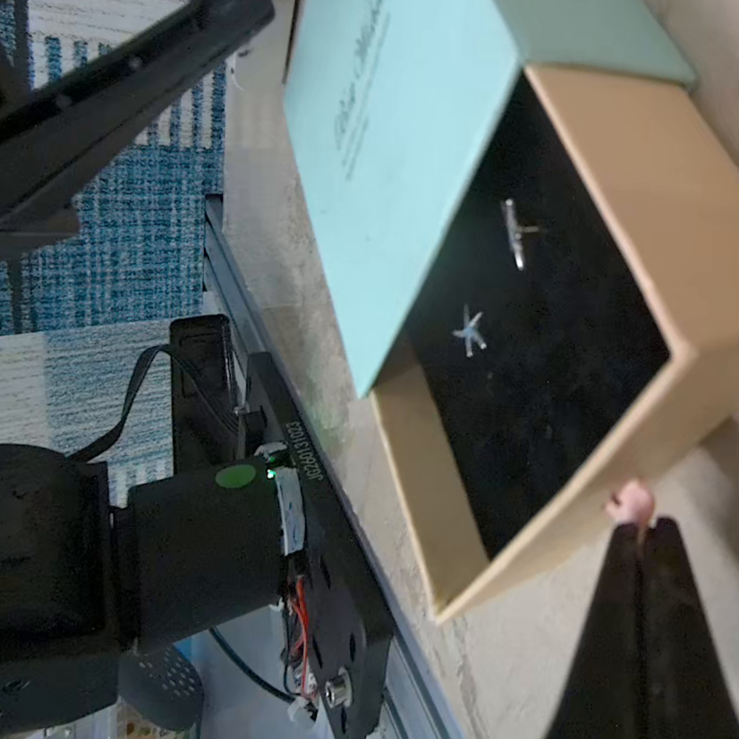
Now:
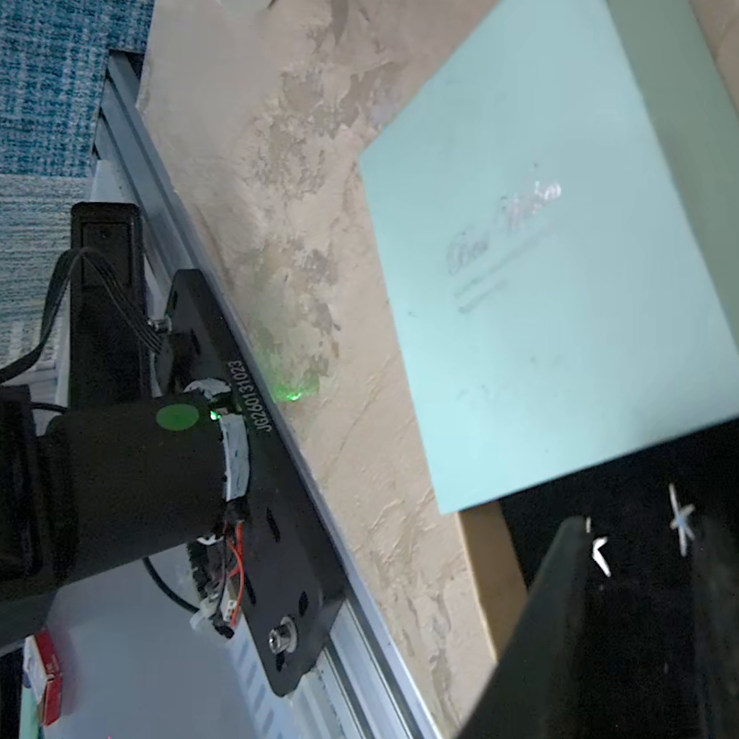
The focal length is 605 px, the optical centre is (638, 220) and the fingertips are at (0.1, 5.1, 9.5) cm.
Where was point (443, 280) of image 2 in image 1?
[335, 159]
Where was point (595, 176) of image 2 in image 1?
out of view
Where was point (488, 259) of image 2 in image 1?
[356, 108]
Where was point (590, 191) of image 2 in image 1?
out of view
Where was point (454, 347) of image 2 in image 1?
[349, 219]
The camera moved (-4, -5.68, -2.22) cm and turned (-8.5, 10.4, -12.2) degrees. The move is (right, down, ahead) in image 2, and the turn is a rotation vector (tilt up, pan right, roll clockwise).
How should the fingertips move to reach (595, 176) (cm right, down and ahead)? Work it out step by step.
Match in image 1: out of view, so can't triangulate
Depth by eye ≈ 11.2 cm
Right of the camera = (x - centre x) × depth / focal length = (595 - 638) × 11.2 / 605 = -0.8 cm
Down from the camera = (y - centre y) × depth / focal length = (176 - 220) × 11.2 / 605 = -0.8 cm
Offset = (right, down, depth) - fingertips = (-0.8, -0.8, 11.2) - (0.1, 5.1, 9.5) = (-0.9, -5.9, 1.7) cm
Would the fingertips close on that exact spot? no
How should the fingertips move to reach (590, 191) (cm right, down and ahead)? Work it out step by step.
Match in image 1: out of view, so can't triangulate
Depth by eye ≈ 11.3 cm
Right of the camera = (x - centre x) × depth / focal length = (590 - 638) × 11.3 / 605 = -0.9 cm
Down from the camera = (y - centre y) × depth / focal length = (191 - 220) × 11.3 / 605 = -0.5 cm
Offset = (right, down, depth) - fingertips = (-0.9, -0.5, 11.3) - (0.1, 5.1, 9.5) = (-1.0, -5.6, 1.8) cm
Would the fingertips close on that exact spot? no
